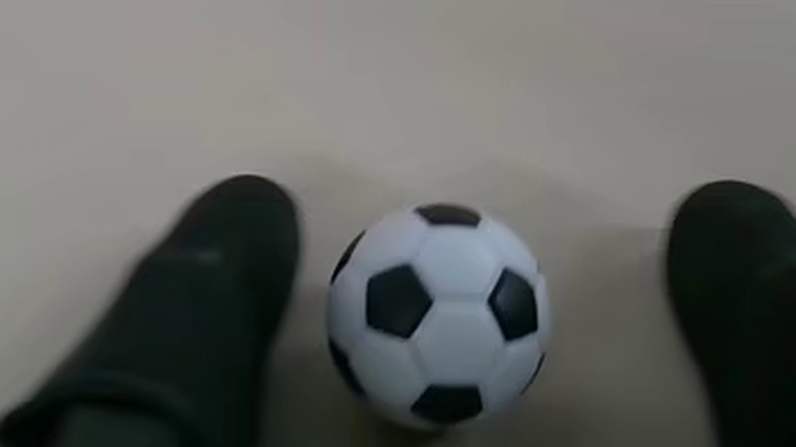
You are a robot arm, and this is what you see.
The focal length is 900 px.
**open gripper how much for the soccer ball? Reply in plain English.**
Width-wise, the soccer ball comes in at 23 millimetres.

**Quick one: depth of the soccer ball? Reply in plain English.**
The depth of the soccer ball is 85 millimetres.

